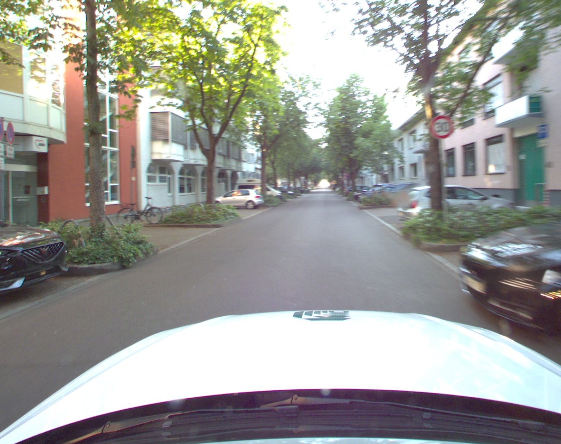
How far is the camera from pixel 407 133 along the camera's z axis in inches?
1368

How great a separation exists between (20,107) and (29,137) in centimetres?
97

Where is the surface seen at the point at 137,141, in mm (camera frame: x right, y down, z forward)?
(-8280, -4764, 20849)

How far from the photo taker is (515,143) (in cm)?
1479

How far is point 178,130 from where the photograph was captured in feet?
75.1

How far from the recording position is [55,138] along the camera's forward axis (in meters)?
13.2

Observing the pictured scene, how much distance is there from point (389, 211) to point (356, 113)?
48.5 ft

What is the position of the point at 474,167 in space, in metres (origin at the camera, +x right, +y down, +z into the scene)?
(11.76, -3.24, 19.29)

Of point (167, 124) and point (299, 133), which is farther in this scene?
point (299, 133)

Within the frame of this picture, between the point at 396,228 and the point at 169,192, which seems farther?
the point at 169,192

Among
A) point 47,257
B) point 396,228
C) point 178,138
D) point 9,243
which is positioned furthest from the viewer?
point 178,138

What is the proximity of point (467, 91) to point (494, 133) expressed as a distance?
10851 mm

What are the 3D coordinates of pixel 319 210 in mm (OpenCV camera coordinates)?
(2590, -791, 21655)

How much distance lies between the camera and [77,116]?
636 inches

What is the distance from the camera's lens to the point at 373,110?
33056 mm

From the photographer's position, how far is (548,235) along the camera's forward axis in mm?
3612

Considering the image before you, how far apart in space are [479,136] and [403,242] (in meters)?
13.2

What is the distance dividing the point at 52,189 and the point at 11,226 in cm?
962

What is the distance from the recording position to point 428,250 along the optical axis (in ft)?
25.3

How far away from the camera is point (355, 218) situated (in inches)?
633

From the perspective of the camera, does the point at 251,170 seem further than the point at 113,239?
Yes

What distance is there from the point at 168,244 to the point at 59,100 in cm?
783

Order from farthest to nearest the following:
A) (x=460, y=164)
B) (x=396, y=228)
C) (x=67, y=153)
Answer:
(x=460, y=164)
(x=67, y=153)
(x=396, y=228)
